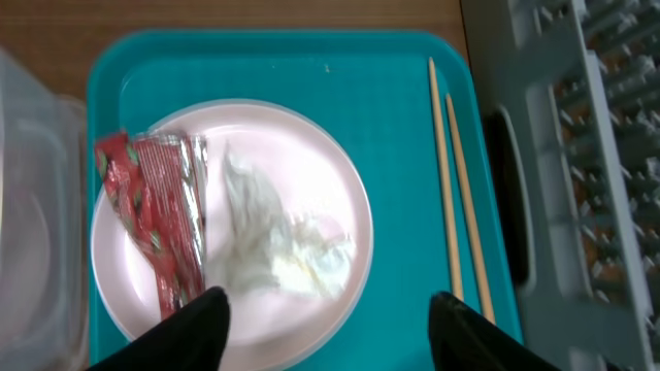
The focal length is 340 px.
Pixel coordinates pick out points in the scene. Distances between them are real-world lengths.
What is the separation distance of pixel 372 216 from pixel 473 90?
0.469ft

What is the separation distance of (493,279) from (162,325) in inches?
10.51

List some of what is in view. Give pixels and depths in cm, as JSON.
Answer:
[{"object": "crumpled red wrapper", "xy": [155, 223], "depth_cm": 20.4}, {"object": "round white plate", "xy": [321, 144], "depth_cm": 25.0}, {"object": "white tissue", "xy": [274, 242], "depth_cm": 24.8}]

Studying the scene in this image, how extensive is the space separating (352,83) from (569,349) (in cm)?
25.7

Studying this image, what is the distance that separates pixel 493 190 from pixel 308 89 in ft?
0.578

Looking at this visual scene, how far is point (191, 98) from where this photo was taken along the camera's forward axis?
0.260m

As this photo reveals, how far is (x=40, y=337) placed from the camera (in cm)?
21.2

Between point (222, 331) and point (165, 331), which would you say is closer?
point (165, 331)

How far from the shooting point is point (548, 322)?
0.247 meters

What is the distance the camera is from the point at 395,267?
266mm

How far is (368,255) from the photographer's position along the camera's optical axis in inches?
9.52

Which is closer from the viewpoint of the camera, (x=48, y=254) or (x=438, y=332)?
(x=438, y=332)

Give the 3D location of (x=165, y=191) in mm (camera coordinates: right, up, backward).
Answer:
(-103, -3, -207)

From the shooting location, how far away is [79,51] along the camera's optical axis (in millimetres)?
254

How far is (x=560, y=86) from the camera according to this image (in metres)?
0.233

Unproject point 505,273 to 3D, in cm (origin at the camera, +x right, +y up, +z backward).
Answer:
(14.1, -7.0, -26.9)

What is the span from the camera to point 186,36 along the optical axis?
25.4 cm

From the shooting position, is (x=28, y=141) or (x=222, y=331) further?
(x=28, y=141)
